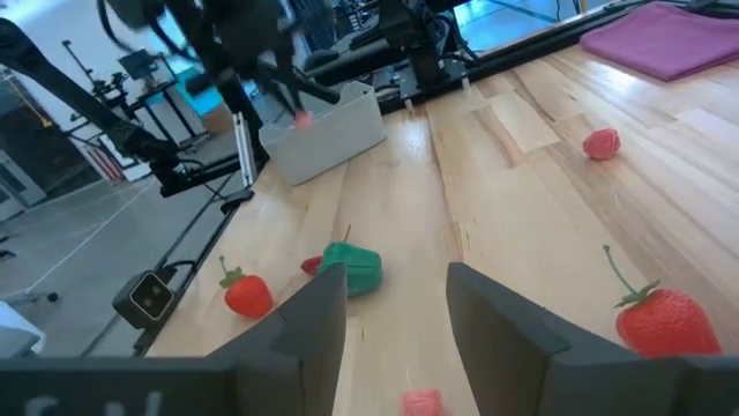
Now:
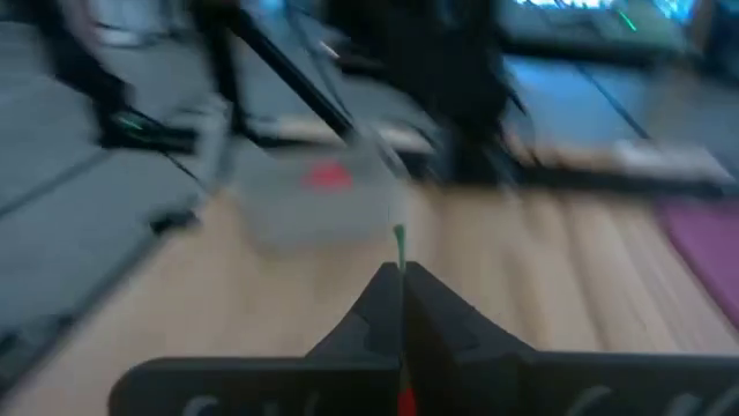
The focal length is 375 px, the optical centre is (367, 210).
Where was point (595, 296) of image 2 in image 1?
[539, 102]
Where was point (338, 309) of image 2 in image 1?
[364, 184]
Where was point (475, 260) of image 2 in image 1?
[450, 125]
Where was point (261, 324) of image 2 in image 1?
[316, 211]
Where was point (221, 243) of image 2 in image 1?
[273, 196]
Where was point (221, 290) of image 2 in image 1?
[283, 212]
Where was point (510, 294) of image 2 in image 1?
[479, 127]
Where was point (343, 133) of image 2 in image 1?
[329, 100]
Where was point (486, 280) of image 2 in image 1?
[460, 129]
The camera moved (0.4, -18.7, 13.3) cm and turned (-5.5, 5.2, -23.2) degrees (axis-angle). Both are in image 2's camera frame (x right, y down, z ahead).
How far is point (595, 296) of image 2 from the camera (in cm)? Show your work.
Same point in image 1: (539, 102)
Lens distortion: small
Corrected for the turn = (539, 102) rotated by (5.5, -5.2, 23.2) degrees = (538, 138)
Disparity in y = 138 - 296 = -158 px
Pixels from centre = 138 - 210 = -72 px
Depth = (focal length * move down - pixels from centre * move ahead) / disparity = (375 * (-18.7) - (-72) * 13.3) / (-158) = (-7012.5 - (-957.6)) / (-158) = -6054.9 / (-158) = 38.3 cm
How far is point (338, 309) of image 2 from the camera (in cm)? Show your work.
Same point in image 1: (364, 184)
Lens distortion: small
Corrected for the turn = (364, 184) rotated by (5.5, -5.2, 23.2) degrees = (348, 142)
Disparity in y = 142 - 309 = -167 px
Pixels from centre = 142 - 210 = -68 px
Depth = (focal length * move down - pixels from centre * move ahead) / disparity = (375 * (-18.7) - (-68) * 13.3) / (-167) = (-7012.5 - (-904.4)) / (-167) = -6108.1 / (-167) = 36.6 cm
